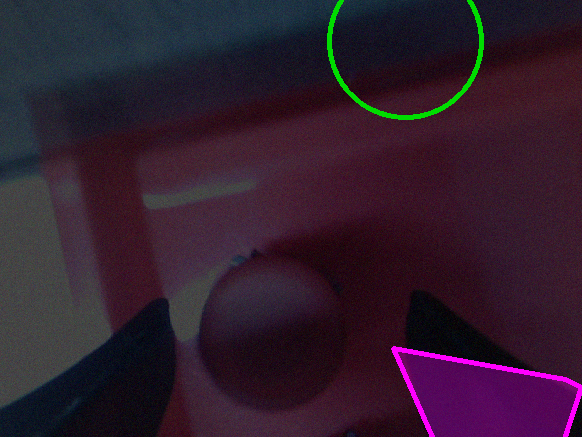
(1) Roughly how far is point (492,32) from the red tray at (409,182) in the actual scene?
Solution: Approximately 0.073 m.
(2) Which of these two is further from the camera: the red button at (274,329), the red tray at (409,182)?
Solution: My answer is the red tray.
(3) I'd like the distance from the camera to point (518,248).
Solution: That's 0.189 m.
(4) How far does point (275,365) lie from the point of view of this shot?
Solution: Roughly 0.115 m from the viewpoint.
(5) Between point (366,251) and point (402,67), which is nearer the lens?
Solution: It looks like point (402,67) is nearer.
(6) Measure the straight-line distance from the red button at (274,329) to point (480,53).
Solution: 0.119 m
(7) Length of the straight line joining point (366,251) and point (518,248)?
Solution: Around 0.063 m, point to point.
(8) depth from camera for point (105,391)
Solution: About 0.074 m from the camera.
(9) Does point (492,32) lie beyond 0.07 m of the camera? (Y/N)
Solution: Y
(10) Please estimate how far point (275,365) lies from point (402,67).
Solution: Close to 0.106 m.
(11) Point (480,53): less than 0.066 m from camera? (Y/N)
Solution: N
